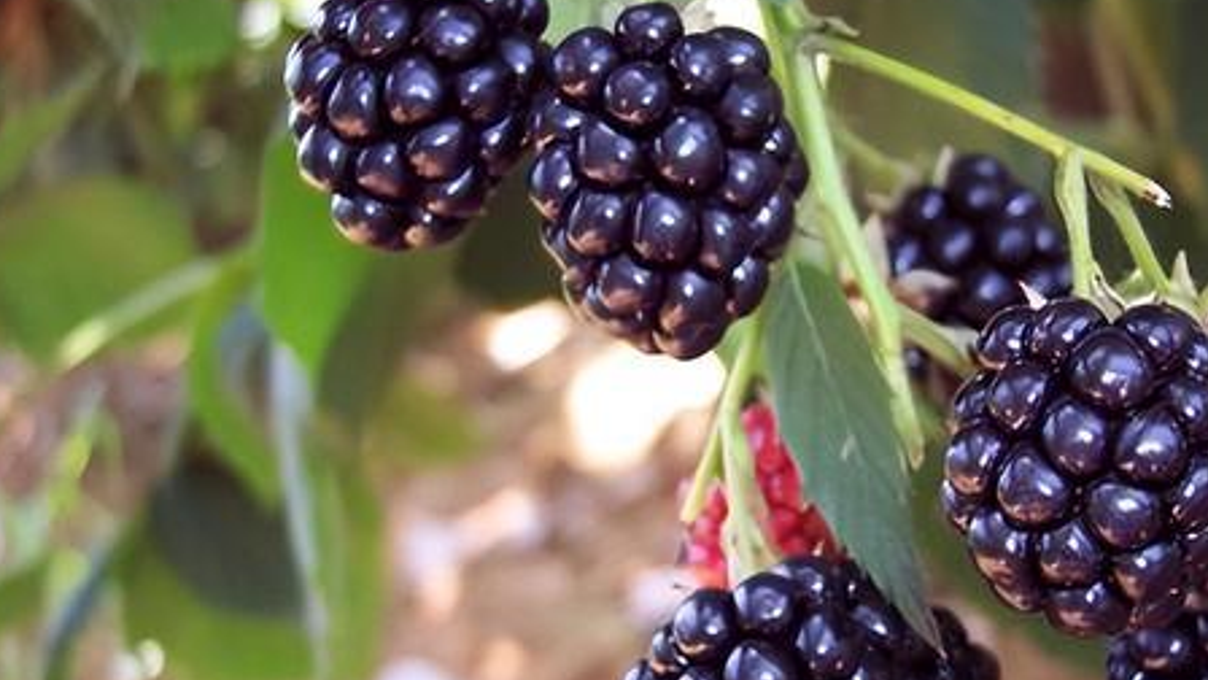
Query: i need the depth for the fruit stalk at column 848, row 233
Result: It's 25.0 cm away.
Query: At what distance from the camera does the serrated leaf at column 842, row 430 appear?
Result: Close to 24.1 cm.
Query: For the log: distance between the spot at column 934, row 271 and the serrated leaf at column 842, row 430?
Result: It comes to 4.0 cm.
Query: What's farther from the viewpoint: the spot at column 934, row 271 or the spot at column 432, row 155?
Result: Looks like the spot at column 934, row 271.
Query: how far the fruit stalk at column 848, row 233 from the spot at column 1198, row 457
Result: That's roughly 4.1 cm.
